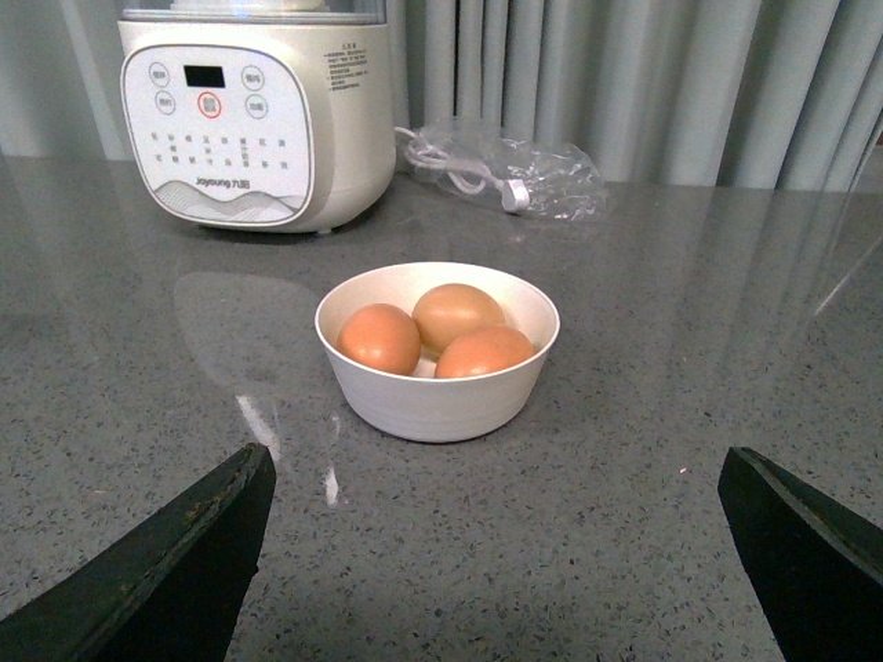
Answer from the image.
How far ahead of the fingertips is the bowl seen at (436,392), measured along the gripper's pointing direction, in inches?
approximately 4.3 in
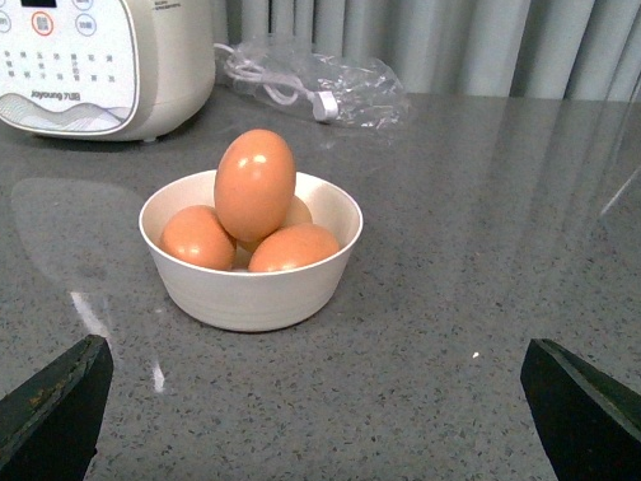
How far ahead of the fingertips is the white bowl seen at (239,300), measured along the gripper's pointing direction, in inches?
approximately 4.5 in
